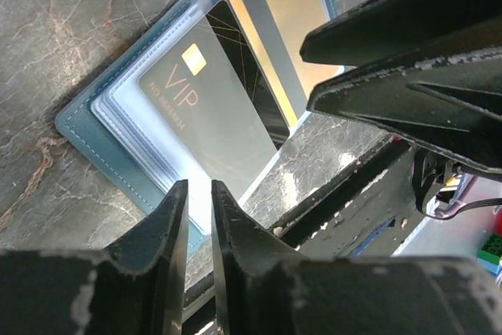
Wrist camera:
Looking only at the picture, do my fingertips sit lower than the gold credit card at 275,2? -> yes
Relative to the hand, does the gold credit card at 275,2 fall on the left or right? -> right
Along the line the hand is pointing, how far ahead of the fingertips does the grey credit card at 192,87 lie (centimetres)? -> about 3 centimetres
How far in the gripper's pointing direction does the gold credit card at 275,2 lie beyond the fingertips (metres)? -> about 0.08 metres
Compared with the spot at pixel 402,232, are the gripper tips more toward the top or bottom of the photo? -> top
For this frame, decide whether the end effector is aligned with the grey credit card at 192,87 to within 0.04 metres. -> yes
